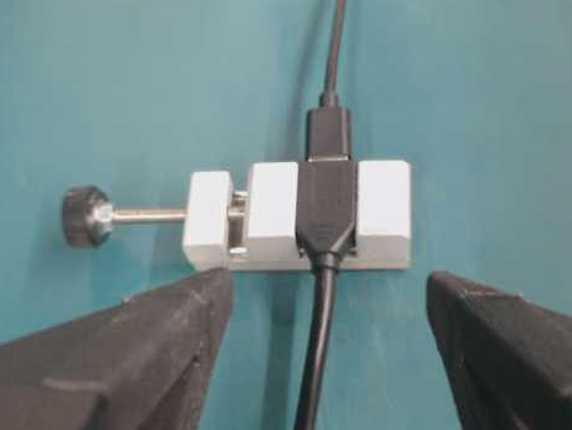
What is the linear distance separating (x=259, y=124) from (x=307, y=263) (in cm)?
6.2

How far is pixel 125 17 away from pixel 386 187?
13.9 centimetres

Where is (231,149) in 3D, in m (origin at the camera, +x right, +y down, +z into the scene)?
(-0.019, -0.023, 0.269)

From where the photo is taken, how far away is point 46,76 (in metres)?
0.296

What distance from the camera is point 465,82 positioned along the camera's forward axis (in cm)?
27.2

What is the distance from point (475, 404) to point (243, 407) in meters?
0.108

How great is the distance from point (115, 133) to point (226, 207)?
65 mm

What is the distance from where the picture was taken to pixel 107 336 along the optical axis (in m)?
0.100

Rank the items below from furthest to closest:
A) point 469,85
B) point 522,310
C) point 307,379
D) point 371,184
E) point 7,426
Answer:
point 469,85
point 371,184
point 307,379
point 522,310
point 7,426

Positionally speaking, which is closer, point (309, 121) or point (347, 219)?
point (347, 219)

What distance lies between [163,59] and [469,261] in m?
0.136

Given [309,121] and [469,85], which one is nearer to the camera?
[309,121]

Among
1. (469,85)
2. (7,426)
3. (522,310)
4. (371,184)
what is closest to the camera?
(7,426)

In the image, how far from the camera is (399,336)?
229 millimetres

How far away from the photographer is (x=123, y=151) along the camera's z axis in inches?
10.78

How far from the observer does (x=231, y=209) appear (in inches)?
9.43

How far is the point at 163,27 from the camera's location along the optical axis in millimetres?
301

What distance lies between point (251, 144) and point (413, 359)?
93mm

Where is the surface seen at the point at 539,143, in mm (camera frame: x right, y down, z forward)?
(83, -24, 257)

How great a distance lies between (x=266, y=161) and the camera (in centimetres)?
26.5

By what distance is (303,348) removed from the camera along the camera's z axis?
23.1 centimetres

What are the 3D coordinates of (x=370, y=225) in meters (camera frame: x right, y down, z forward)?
(0.024, 0.003, 0.220)

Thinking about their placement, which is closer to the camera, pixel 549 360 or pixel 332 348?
pixel 549 360
